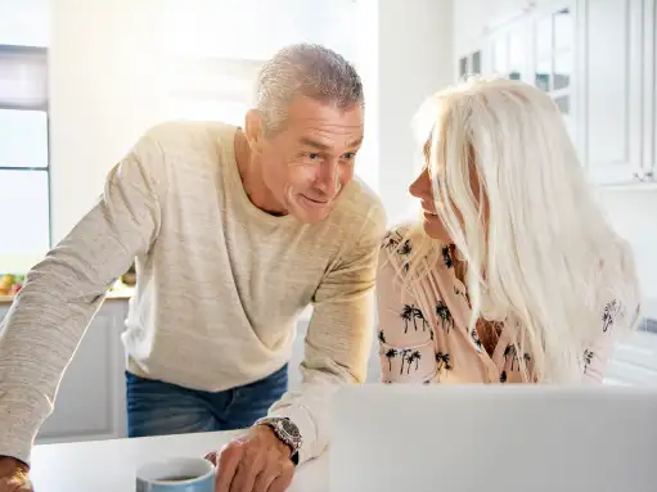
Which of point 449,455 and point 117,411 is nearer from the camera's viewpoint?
point 449,455

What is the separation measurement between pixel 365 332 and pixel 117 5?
3311 mm

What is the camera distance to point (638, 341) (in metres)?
2.55

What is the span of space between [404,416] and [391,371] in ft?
2.23

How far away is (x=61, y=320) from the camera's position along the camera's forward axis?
1.02 m

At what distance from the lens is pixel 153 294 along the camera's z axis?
4.47 feet

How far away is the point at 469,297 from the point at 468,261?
11cm

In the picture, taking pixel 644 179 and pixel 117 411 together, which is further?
pixel 117 411

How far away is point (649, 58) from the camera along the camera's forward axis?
2.63 m

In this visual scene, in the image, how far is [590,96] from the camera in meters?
2.97

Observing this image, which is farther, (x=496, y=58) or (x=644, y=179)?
(x=496, y=58)

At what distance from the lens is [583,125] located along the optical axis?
3026 millimetres

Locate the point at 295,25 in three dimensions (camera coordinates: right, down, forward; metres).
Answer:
(-0.22, -1.43, 4.39)

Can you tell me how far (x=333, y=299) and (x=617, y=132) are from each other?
205 centimetres

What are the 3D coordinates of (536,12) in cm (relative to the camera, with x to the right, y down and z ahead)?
(103, -116, 337)

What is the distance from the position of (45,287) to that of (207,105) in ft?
11.3

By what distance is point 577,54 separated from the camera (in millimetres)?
3053

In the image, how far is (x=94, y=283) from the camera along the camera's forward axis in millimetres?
1093

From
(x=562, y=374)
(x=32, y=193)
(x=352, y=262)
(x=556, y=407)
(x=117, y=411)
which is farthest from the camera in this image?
(x=32, y=193)

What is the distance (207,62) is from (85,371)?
203 cm

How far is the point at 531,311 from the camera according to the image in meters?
1.08

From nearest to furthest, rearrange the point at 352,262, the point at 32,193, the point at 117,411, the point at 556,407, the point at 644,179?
the point at 556,407 < the point at 352,262 < the point at 644,179 < the point at 117,411 < the point at 32,193

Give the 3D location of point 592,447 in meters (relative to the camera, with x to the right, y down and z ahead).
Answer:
(0.18, 0.14, 0.46)
